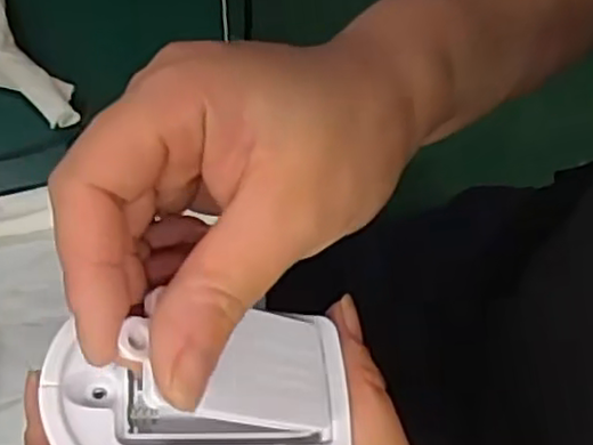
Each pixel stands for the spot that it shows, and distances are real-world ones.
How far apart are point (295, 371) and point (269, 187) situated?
0.06 metres

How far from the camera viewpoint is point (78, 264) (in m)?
0.18

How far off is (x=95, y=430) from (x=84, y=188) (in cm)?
7.4

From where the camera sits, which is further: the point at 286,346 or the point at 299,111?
the point at 286,346

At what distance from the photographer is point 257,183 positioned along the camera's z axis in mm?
198

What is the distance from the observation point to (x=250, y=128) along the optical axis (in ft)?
0.64

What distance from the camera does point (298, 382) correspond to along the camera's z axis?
22.7cm

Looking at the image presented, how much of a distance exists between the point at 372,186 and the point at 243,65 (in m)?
0.05

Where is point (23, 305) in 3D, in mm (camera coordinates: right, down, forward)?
(-124, 38, 340)

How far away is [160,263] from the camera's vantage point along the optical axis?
0.22 metres

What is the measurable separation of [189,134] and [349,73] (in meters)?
0.06

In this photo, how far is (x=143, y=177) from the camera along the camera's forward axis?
18.8cm

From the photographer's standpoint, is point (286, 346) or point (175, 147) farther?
point (286, 346)

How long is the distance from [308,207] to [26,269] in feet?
0.63

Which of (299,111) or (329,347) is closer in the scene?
(299,111)

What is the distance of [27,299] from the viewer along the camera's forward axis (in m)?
0.34

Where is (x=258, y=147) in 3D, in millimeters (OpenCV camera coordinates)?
(-10, -19, 198)

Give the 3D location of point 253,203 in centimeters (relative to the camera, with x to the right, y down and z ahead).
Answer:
(-1.1, -0.5, 19.8)

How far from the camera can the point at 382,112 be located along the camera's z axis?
0.22m

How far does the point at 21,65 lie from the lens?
0.37 metres
